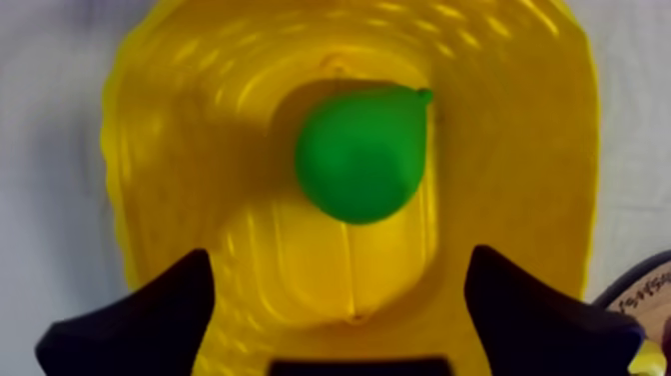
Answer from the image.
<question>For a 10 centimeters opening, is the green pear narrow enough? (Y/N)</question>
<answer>Y</answer>
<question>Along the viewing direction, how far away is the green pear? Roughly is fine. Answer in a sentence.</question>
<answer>The green pear sits about 20 centimeters away.</answer>
